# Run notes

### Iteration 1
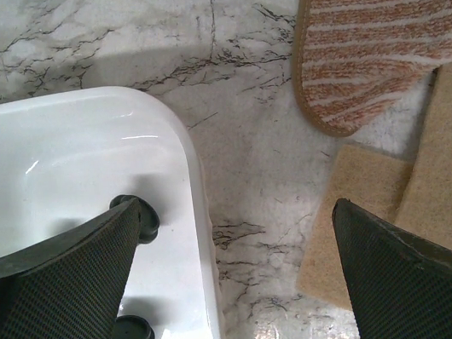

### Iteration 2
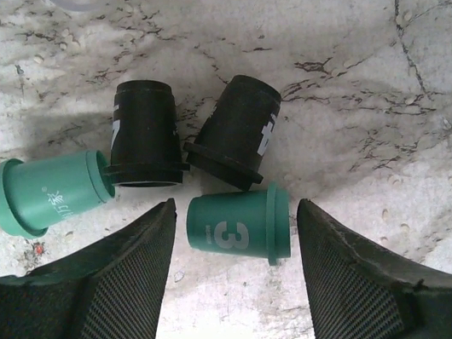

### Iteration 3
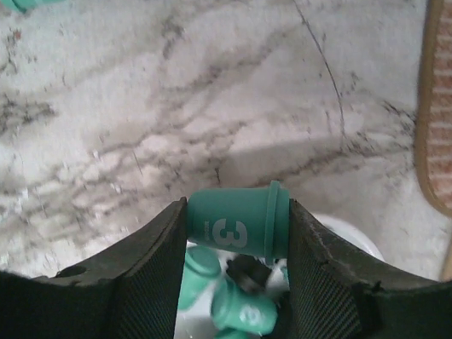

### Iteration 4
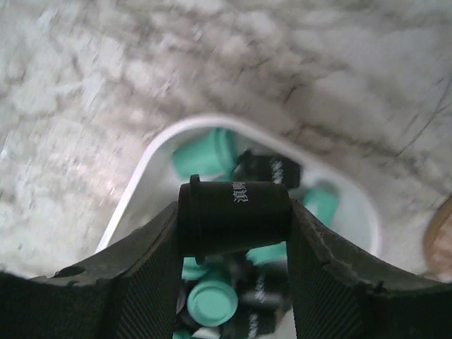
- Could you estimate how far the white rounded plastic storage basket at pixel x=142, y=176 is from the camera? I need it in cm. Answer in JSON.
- {"estimate_cm": 20.9}
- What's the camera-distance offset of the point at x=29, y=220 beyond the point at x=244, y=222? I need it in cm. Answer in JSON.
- {"estimate_cm": 17.3}
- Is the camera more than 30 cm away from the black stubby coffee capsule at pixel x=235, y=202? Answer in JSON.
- {"estimate": false}
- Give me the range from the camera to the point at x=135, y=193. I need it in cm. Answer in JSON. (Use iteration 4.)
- {"estimate_cm": 22.0}
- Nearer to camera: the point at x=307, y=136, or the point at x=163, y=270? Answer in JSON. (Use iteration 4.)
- {"estimate": "point at x=163, y=270"}
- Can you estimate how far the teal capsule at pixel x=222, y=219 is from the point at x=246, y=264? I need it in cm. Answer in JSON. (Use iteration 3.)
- {"estimate_cm": 10.9}
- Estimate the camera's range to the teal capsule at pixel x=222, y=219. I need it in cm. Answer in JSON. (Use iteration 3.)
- {"estimate_cm": 13.6}
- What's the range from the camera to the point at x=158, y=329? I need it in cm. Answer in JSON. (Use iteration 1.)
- {"estimate_cm": 23.3}
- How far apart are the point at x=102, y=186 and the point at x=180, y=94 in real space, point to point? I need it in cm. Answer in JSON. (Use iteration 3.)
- {"estimate_cm": 9.7}
